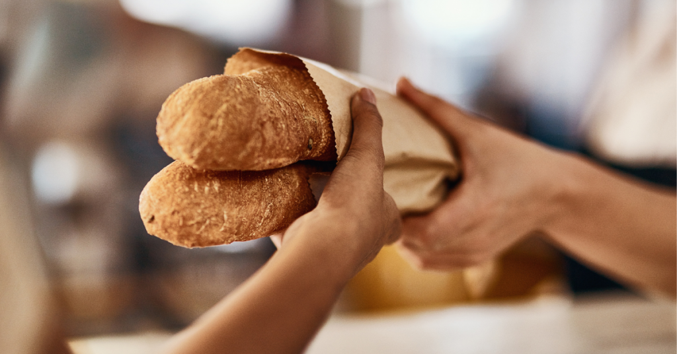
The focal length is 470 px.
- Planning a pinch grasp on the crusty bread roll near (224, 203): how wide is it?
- roughly 53 millimetres
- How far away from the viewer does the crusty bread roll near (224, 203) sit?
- roughly 349 millimetres
